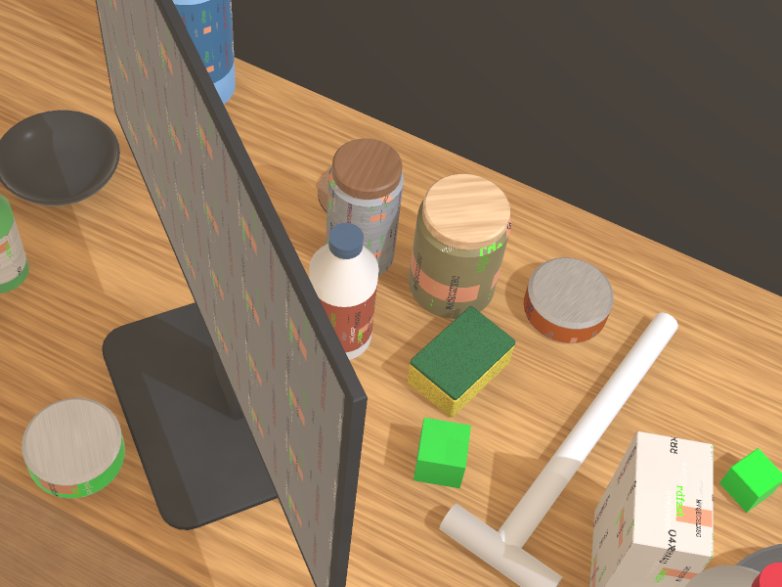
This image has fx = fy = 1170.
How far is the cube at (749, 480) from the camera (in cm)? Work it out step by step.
Actual span ~ 4.8 cm
Edge pixels: (732, 497), (771, 462)
Span in the image = sqrt((771 - 732)**2 + (497 - 462)**2) = 52 px
Depth = focal length * actual span / span in the image = 1170 * 4.8 / 52 = 108.0 cm
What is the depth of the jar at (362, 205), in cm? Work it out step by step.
Actual span ~ 6.7 cm
Edge pixels: (328, 201), (399, 210)
Span in the image = sqrt((399 - 328)**2 + (210 - 201)**2) = 72 px
Depth = focal length * actual span / span in the image = 1170 * 6.7 / 72 = 108.9 cm
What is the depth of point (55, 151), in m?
1.23
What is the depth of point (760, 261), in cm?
159.5
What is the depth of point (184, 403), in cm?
106.9
